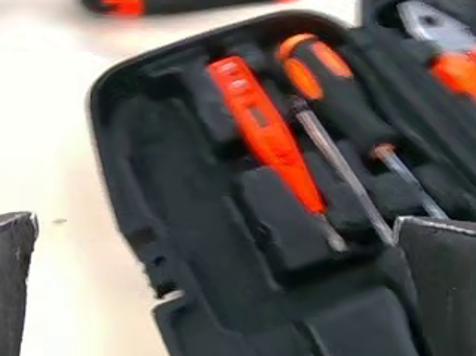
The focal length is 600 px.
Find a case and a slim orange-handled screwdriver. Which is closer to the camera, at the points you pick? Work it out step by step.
Case: at (263, 313), depth: about 22.6 cm
Slim orange-handled screwdriver: at (266, 132), depth: about 26.7 cm
Compare the depths: 22.6 < 26.7
Closer: case
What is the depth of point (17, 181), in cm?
29.3
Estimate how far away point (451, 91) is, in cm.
26.3
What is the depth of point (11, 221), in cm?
9.0
